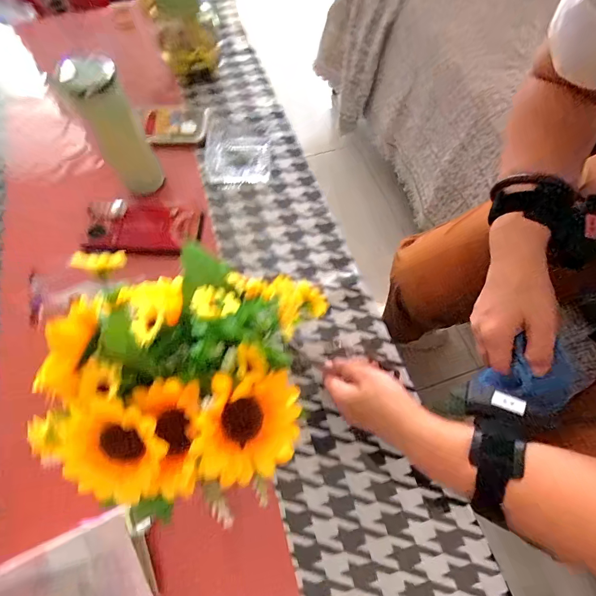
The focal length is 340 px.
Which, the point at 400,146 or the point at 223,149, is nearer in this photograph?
the point at 223,149

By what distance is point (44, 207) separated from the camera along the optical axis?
47.5 centimetres

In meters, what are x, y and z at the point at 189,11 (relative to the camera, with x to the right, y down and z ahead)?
(-0.180, -0.473, 0.562)

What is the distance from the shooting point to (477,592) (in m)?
0.330

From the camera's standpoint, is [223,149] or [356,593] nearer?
[356,593]

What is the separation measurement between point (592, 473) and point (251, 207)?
0.470 m

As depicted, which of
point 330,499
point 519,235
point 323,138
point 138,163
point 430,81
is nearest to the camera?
point 519,235

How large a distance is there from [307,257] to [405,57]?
72.1cm

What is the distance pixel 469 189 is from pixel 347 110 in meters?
0.500

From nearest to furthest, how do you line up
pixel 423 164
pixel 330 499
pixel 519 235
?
pixel 519 235 < pixel 330 499 < pixel 423 164

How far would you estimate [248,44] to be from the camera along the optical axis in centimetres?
65.1

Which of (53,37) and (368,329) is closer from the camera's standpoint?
(368,329)

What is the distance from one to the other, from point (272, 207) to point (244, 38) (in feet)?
1.346

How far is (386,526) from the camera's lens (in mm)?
353

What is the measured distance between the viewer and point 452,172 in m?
0.748

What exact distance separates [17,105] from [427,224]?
86.3 cm

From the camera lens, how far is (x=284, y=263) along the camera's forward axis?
477 mm

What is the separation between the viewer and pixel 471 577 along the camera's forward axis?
0.335 m

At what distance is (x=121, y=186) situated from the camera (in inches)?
19.68

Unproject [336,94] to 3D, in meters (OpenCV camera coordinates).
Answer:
(0.139, -0.731, 1.221)

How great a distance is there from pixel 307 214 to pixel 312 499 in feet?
1.214

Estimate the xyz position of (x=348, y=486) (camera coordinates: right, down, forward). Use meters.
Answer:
(0.054, 0.203, 0.368)

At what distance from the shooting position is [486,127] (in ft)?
2.079
